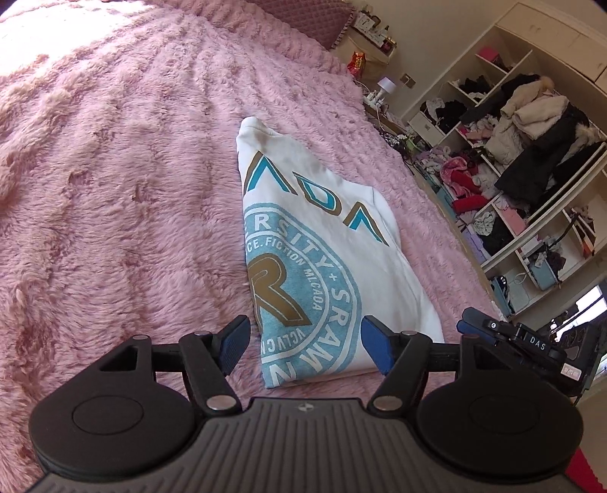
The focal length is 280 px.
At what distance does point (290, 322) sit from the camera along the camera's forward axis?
0.699 ft

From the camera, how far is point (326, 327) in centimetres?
23.0

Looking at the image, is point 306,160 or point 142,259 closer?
point 142,259

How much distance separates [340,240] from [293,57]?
1.384 m

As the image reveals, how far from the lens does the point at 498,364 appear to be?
0.066m

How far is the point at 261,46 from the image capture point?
3.594 feet

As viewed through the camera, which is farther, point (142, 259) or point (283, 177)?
point (283, 177)

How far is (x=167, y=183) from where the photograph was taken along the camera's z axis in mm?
249

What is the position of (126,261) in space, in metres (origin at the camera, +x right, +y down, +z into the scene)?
(-0.125, 0.006, 0.172)

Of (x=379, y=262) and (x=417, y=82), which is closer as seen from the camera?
(x=379, y=262)

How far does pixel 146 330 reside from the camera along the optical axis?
0.160 metres

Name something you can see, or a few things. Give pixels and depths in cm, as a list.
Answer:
- small white lamp (386, 84): 140.8 cm
- shaggy pink bedspread (113, 182): 20.4 cm
- quilted headboard (303, 13): 140.8 cm
- folded white sweatshirt (323, 242): 29.3 cm

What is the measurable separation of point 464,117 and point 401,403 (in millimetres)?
2748

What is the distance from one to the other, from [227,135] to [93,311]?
1.025 ft

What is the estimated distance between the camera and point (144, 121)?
0.280 metres

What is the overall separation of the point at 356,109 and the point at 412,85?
1734 mm

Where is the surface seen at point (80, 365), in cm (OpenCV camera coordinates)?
(-13.4, 6.8, 12.1)

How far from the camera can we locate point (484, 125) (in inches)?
74.74
